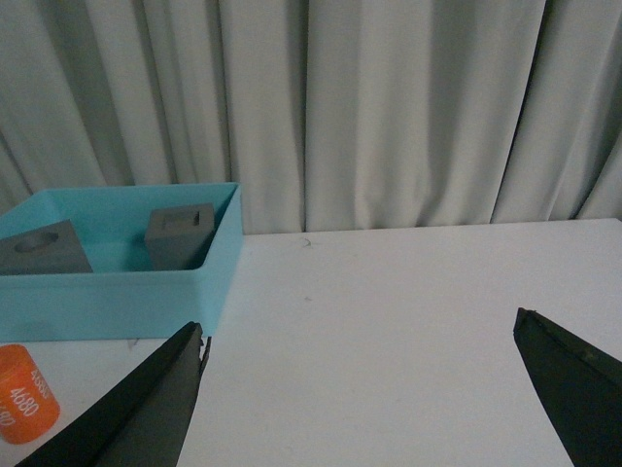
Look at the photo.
| the cylinder near (24, 405) depth from viewpoint | 0.337 m |
| gripper-frame in-plane gripper move to the cylinder near (24, 405) | 0.260 m to the left, 0.226 m down |
